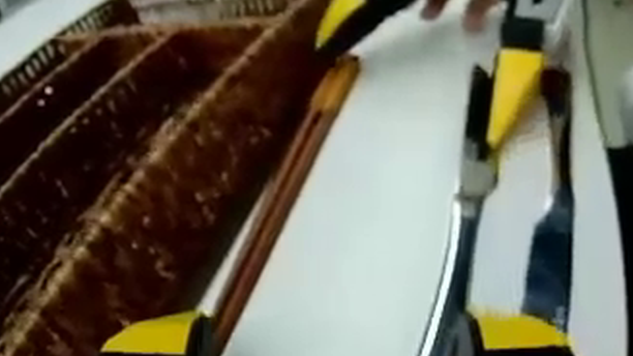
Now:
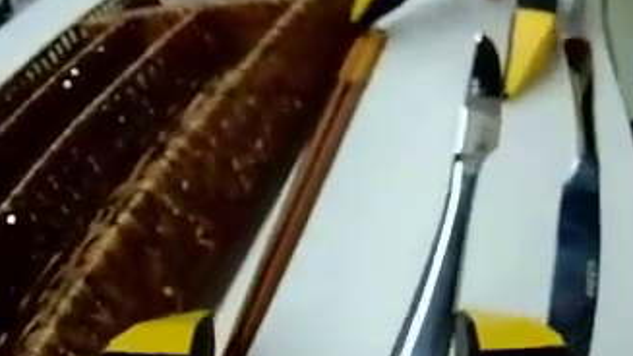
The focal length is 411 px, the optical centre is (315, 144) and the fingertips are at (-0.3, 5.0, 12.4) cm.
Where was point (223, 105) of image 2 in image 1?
[185, 137]
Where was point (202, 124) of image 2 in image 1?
[163, 156]
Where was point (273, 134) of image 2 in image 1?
[240, 165]
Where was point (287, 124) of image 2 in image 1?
[252, 156]
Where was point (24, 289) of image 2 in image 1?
out of view
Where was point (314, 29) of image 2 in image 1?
[284, 57]
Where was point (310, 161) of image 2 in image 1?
[276, 193]
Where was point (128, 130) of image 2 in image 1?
[96, 154]
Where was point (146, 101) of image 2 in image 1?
[114, 125]
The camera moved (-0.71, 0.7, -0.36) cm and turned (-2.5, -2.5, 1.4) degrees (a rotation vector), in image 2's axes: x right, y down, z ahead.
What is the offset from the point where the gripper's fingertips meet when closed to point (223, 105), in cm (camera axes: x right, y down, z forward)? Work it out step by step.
Same point in image 1: (185, 137)
Lens distortion: too large to triangulate
Depth ≈ 15.5 cm
Right of the camera = (x - centre x) × depth / focal length = (223 - 315) × 15.5 / 411 = -3.5 cm
Down from the camera = (y - centre y) × depth / focal length = (105 - 144) × 15.5 / 411 = -1.5 cm
From the fingertips = (right, down, depth) - fingertips = (-3.5, -1.5, 15.5) - (-0.3, 5.0, 12.4) = (-3.2, -6.5, 3.1) cm
Between the fingers? no
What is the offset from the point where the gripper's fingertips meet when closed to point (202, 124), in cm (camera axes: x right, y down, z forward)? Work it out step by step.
Same point in image 1: (163, 156)
Lens distortion: too large to triangulate
Depth ≈ 14.5 cm
Right of the camera = (x - centre x) × depth / focal length = (202 - 315) × 14.5 / 411 = -4.0 cm
Down from the camera = (y - centre y) × depth / focal length = (124 - 144) × 14.5 / 411 = -0.7 cm
From the fingertips = (right, down, depth) - fingertips = (-4.0, -0.7, 14.5) - (-0.3, 5.0, 12.4) = (-3.7, -5.7, 2.1) cm
Between the fingers? no
